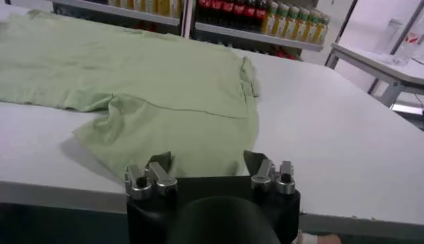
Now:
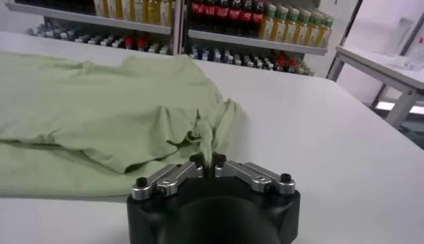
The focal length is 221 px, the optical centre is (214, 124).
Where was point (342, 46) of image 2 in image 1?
[337, 43]
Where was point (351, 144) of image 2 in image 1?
[347, 111]
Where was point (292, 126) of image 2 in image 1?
[300, 96]
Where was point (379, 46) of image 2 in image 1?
[370, 46]
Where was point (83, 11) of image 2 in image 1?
[95, 0]
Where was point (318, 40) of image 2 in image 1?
[316, 37]
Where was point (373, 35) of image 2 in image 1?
[366, 35]
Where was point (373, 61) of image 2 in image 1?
[365, 56]
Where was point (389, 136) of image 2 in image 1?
[376, 108]
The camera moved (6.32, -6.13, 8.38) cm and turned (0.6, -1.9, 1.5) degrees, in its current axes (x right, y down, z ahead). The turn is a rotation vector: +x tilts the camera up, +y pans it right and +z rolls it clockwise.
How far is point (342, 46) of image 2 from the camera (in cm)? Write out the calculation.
Match in image 1: (337, 43)
Lens distortion: small
Without the rotation = (337, 43) rotated by (-0.6, 1.9, -1.5) degrees = (344, 41)
Shift in y = 41 - 46 = -5 px, too small to triangulate
Depth ~ 123.1 cm
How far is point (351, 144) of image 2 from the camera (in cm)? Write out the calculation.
Match in image 1: (347, 111)
Lens distortion: small
Without the rotation = (347, 111) rotated by (-0.6, 1.9, -1.5) degrees = (357, 109)
Shift in y = 109 - 144 = -35 px
Pixels from centre = 109 - 124 = -15 px
Depth = (focal length * move down - pixels from centre * move ahead) / shift = (221 * (-6.13) - (-15) * 8.38) / (-35) = (-1354.73 - (-125.7)) / (-35) = -1229.03 / (-35) = 35.1 cm
